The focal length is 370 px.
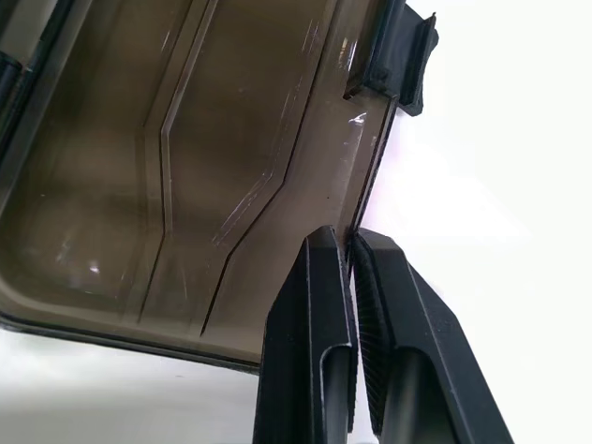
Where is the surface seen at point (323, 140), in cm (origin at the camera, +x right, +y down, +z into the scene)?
(0.8, -2.4, 10.9)

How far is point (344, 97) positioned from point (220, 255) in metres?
0.059

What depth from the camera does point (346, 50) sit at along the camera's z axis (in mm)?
112

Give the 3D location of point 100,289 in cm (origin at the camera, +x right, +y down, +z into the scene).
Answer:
(-4.7, 1.6, 8.7)

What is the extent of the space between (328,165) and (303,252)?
39mm

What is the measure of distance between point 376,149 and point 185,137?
0.056 m

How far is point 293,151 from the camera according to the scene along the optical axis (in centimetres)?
10.6

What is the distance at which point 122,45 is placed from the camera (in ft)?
0.306

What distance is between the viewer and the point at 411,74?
0.110 meters

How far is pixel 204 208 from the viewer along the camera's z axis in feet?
0.319

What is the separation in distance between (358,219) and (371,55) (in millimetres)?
46

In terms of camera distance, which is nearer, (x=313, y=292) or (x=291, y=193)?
(x=313, y=292)

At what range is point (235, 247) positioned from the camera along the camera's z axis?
99 mm

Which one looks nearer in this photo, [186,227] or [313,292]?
[313,292]

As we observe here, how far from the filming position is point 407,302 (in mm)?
66

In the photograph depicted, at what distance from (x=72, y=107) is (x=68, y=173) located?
0.053ft

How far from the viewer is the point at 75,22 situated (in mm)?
88

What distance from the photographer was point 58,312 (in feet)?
0.272

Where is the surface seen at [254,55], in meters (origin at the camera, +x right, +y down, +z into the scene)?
(-0.012, -0.047, 0.104)

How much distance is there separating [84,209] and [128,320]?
2.9 cm
